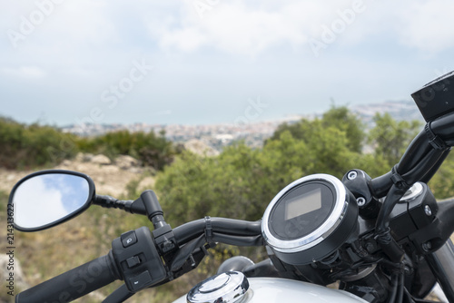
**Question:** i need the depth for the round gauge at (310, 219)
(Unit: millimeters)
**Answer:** I'd estimate 728 millimeters.

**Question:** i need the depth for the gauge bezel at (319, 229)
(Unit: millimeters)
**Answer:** I'd estimate 703 millimeters.

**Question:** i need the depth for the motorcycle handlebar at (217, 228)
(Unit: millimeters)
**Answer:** I'd estimate 802 millimeters.

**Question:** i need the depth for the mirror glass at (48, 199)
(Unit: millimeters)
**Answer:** I'd estimate 935 millimeters.

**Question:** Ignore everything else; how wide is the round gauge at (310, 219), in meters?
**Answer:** I'd say 0.119 meters.

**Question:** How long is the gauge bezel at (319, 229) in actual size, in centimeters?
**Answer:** Best guess, 11.2 centimeters.

